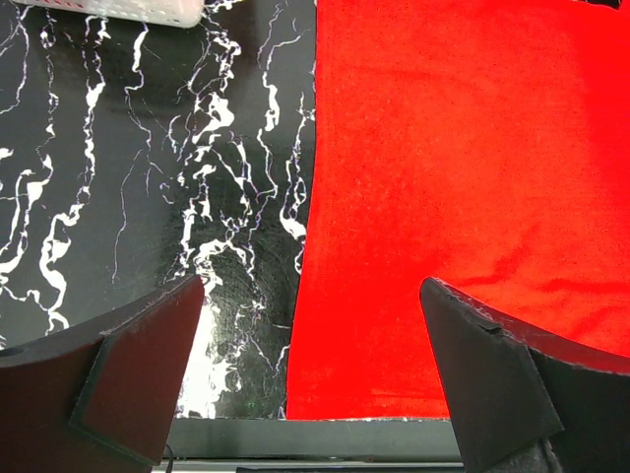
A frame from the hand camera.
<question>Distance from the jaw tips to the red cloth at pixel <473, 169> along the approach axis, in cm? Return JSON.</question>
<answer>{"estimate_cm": 24}</answer>
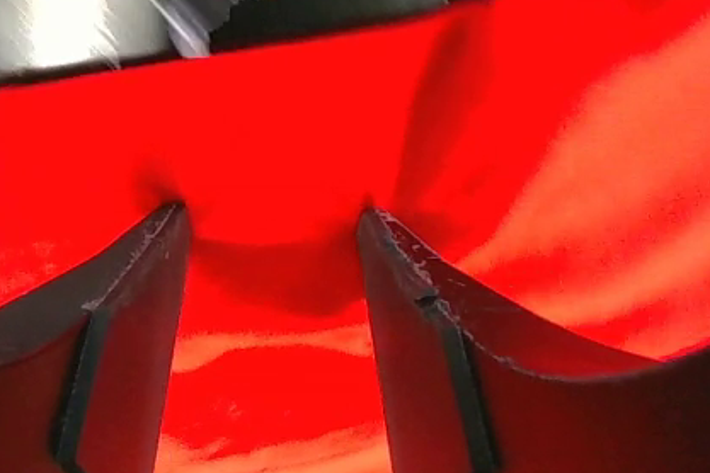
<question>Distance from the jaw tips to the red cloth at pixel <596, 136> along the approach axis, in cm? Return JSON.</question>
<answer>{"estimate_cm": 1}</answer>
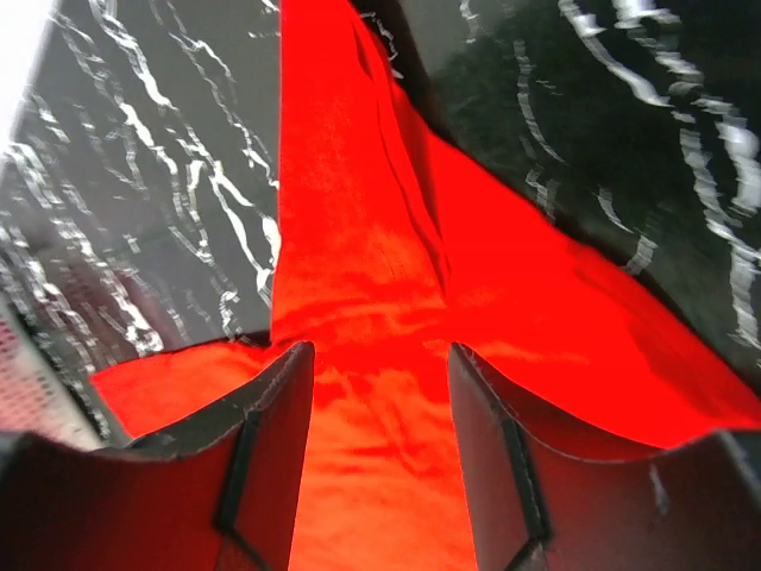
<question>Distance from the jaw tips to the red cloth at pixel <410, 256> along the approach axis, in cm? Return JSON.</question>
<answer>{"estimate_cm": 7}</answer>
